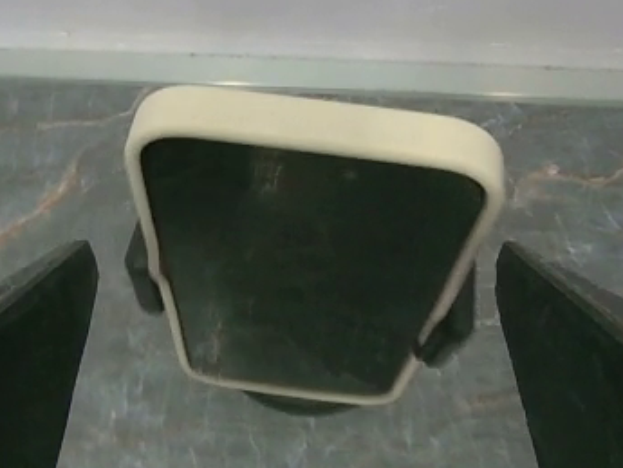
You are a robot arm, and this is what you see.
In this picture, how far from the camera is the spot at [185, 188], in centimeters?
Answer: 14.3 cm from the camera.
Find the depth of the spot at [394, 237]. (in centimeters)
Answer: Roughly 15.1 cm from the viewpoint.
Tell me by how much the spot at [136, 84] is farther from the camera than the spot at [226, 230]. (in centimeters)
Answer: 27.6 cm farther.
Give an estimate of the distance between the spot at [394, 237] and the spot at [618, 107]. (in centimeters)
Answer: It comes to 31.3 cm.
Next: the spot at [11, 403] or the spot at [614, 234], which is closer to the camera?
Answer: The spot at [11, 403] is nearer the lens.
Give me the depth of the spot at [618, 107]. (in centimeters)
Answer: 40.8 cm from the camera.
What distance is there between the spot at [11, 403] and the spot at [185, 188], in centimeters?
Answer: Close to 5.2 cm.
